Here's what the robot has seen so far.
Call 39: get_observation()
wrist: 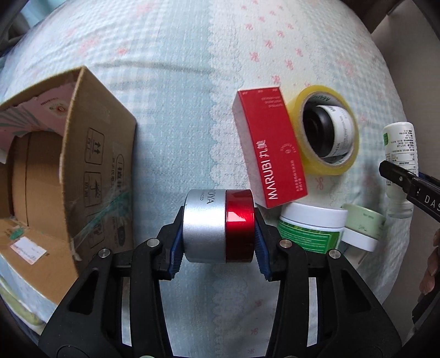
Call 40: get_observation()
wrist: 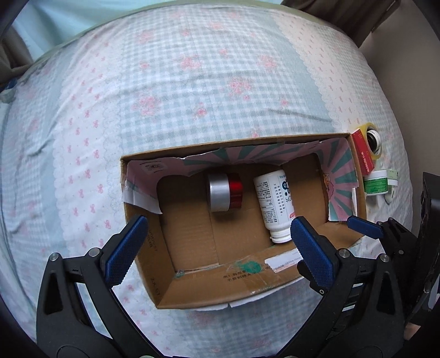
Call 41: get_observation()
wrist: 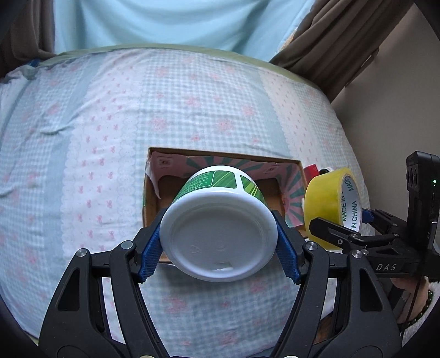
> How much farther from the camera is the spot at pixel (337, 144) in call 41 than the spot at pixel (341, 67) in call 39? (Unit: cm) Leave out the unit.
41.3
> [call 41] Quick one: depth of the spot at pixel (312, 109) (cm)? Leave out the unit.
62.5
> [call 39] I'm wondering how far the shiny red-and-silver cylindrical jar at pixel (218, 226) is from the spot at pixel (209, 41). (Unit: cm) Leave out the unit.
20.1
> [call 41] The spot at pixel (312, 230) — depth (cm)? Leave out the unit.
13.3
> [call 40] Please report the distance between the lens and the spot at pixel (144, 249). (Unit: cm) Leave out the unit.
15.2
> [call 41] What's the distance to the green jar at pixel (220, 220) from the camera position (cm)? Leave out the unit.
8.8
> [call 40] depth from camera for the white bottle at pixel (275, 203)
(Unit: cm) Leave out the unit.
21.9
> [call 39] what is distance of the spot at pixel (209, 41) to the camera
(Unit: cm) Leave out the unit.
16.4
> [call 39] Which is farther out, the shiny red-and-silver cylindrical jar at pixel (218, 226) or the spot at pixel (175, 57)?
spot at pixel (175, 57)
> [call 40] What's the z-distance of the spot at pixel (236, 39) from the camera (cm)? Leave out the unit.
30.4
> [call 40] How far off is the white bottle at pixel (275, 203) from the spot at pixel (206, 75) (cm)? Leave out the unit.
24.9
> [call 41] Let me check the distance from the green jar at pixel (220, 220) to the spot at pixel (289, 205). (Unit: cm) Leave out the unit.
32.3
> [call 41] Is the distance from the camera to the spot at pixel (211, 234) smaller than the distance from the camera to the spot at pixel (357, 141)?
Yes.
